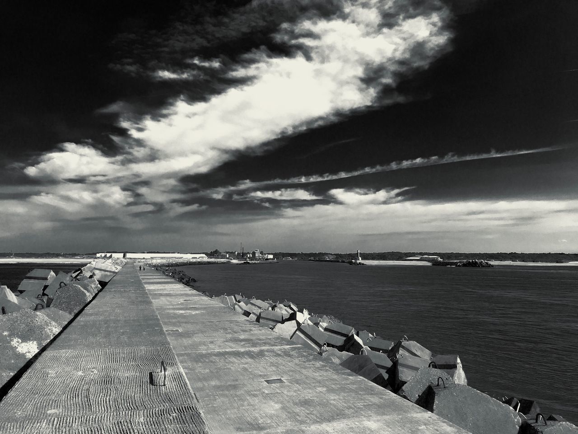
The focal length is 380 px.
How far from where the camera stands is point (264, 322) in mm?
9781

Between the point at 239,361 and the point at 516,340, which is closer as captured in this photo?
the point at 239,361

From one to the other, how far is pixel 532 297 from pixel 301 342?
31.9 m

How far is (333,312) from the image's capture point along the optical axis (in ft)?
65.2

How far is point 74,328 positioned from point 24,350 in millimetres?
536

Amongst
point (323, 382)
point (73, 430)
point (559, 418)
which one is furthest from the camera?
point (559, 418)

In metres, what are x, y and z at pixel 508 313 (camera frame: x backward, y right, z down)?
(-21.23, 12.17, 5.38)

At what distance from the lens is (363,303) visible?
78.1 feet

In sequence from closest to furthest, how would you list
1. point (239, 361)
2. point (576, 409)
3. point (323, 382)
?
point (323, 382) → point (239, 361) → point (576, 409)

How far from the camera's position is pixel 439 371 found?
4289 mm

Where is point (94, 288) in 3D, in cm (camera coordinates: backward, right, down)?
(-1109, -565, 206)

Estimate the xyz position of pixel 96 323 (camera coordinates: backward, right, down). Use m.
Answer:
(-5.05, -2.54, 1.40)

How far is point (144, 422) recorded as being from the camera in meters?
2.00

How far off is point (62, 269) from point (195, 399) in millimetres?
64443

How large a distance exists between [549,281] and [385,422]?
220 feet

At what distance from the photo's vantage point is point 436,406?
350cm

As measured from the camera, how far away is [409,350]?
7723 mm

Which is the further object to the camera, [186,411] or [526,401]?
[526,401]

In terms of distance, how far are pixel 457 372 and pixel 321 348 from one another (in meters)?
2.53

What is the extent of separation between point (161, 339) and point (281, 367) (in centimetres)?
137

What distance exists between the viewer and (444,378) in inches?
159

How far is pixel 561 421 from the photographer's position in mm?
4488

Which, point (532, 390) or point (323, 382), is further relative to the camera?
point (532, 390)
